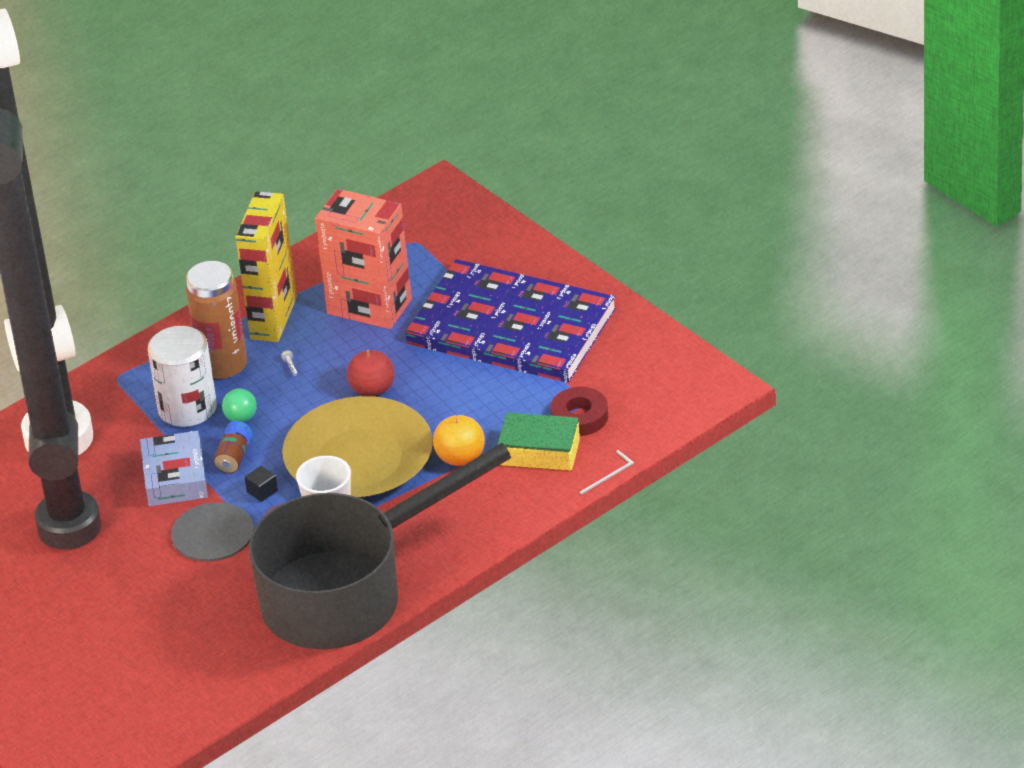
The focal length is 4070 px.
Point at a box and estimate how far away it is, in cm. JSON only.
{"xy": [173, 468], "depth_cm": 497.8}
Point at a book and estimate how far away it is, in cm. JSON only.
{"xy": [511, 320], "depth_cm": 516.0}
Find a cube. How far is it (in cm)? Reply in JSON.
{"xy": [261, 483], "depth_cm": 495.1}
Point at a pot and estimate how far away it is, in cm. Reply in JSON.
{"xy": [339, 560], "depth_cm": 487.4}
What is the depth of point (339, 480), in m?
4.895
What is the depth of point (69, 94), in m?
6.734
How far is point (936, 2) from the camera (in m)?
6.150
